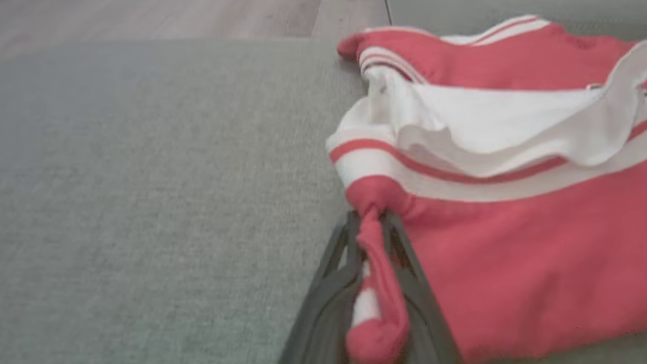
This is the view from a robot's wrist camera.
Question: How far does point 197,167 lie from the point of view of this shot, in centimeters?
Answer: roughly 16.0 centimeters

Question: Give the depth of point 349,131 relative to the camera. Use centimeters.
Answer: roughly 12.0 centimeters

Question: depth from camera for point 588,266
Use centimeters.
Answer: roughly 9.9 centimeters

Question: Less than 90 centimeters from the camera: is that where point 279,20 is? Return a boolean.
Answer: false

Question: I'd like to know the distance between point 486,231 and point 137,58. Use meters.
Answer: roughly 0.242 meters

